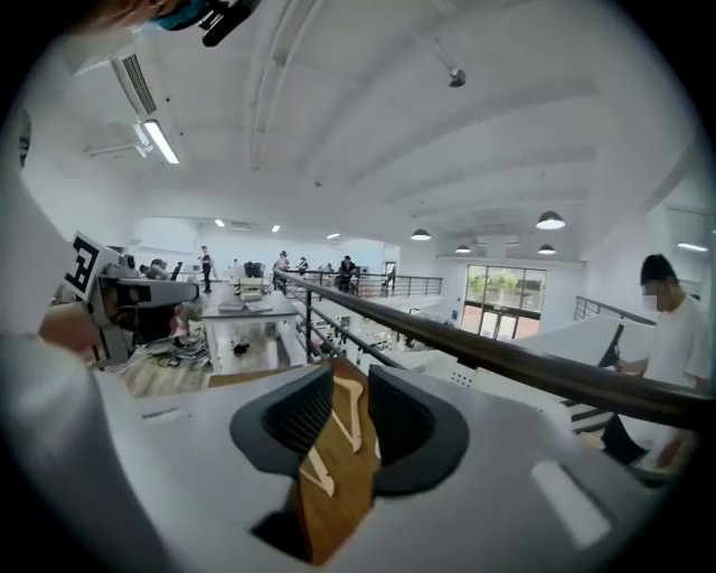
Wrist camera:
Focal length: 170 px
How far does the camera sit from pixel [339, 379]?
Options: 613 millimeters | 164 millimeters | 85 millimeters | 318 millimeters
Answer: 613 millimeters
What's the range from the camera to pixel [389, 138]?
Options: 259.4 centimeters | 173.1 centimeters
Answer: 259.4 centimeters
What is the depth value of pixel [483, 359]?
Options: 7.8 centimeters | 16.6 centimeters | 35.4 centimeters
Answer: 35.4 centimeters
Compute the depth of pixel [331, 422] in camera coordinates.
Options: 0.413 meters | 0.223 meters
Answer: 0.413 meters
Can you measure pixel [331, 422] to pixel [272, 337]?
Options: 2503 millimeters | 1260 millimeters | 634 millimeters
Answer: 2503 millimeters
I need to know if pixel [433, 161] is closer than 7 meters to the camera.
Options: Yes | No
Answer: Yes
